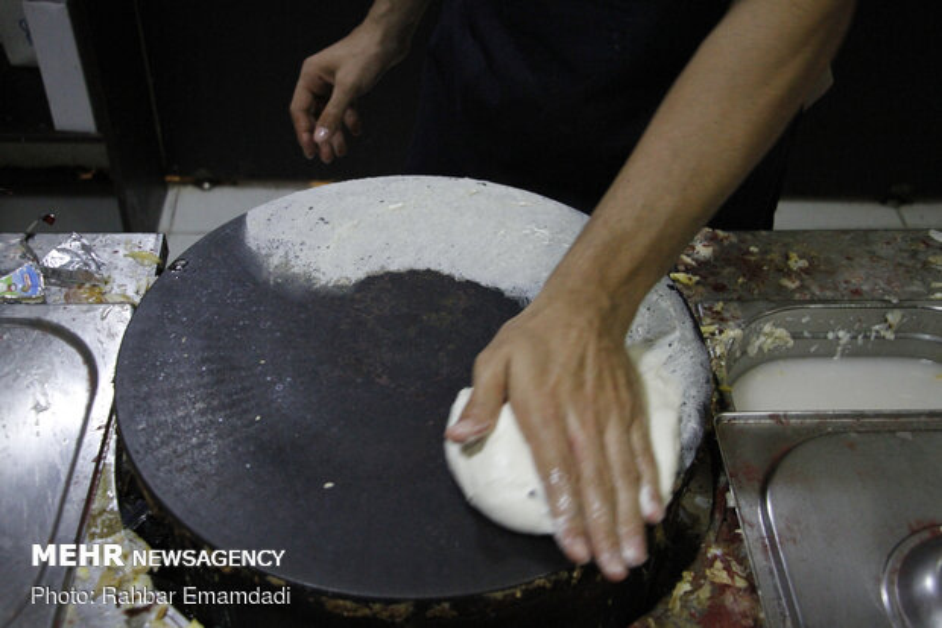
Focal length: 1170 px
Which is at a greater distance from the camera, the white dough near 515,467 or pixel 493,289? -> pixel 493,289
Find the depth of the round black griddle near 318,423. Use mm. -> 904 millimetres
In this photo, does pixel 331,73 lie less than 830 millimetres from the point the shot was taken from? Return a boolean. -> false
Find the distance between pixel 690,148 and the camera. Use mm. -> 878 millimetres
